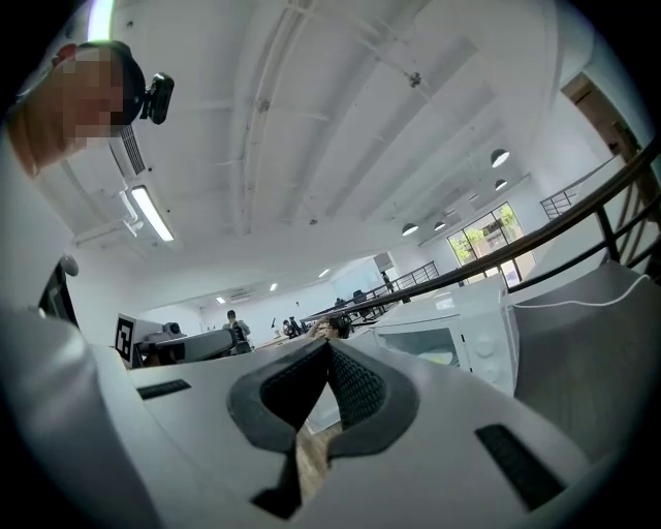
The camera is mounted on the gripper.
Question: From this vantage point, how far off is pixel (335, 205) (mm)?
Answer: That's 4630 millimetres.

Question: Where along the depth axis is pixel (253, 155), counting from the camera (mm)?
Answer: I'd say 2067 millimetres.

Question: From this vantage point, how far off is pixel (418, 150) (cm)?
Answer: Somewhere near 331.4 centimetres.

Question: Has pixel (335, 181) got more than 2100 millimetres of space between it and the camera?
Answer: Yes.

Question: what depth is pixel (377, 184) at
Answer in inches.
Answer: Estimated at 171.1 inches.

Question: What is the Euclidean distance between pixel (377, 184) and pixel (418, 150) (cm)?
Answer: ~153.6 centimetres

